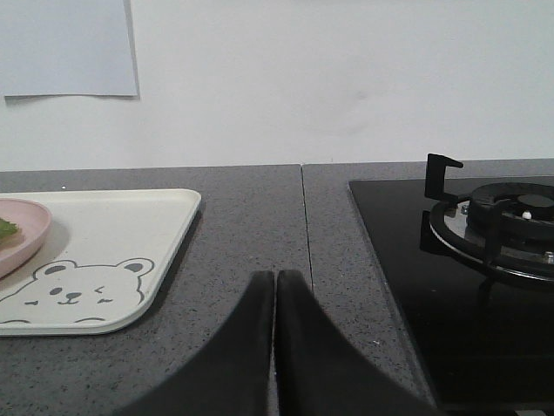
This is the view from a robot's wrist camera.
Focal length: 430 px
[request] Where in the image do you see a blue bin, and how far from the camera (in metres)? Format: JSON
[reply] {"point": null, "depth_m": null}
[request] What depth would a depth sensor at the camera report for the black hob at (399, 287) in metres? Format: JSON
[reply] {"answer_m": 0.339}
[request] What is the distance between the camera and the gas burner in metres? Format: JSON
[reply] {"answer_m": 0.376}
